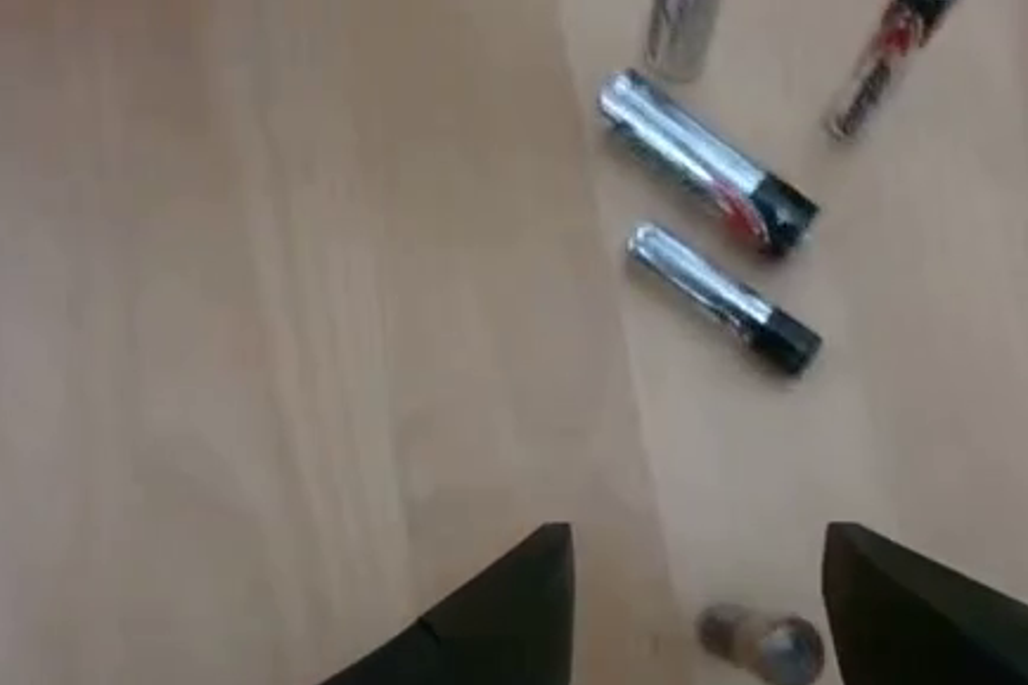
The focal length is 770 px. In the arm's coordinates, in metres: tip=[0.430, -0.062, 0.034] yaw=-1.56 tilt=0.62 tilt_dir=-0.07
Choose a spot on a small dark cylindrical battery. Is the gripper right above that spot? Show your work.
Small dark cylindrical battery: at (763, 212)
Spot straight below the gripper: (672, 569)
Gap right in the picture ≈ 0.017 m
Gap up in the picture ≈ 0.068 m
Picture right, in the arm's axes = (cos(yaw), sin(yaw)) = (cos(-1.56), sin(-1.56)) = (0.011, -1.000)
Picture up, in the arm's axes = (-sin(yaw), cos(yaw)) = (1.000, 0.011)
Move = gap right × picture right + gap up × picture up = 0.017 × (0.011, -1.000) + 0.068 × (1.000, 0.011) = (0.068, -0.016) m
New position = tip + move = (0.430, -0.062) + (0.068, -0.016) = (0.498, -0.078) m
Length of the move = √(0.068² + (-0.016)²) = 0.070 m
Lined up (within 0.02 m)? 0.070 ≥ 0.02, so no
